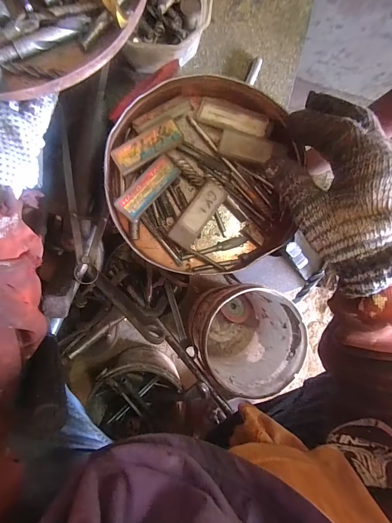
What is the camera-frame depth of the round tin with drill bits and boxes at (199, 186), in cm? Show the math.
Edges: (203, 74), (203, 274)
True span across the view ≈ 21.4 cm
Span in pixels = 274 - 74 = 200 px
Focal length ≈ 280 px
Distance from the camera = focal length * true span / span in pixels = 280 * 21.4 / 200 = 30.0 cm
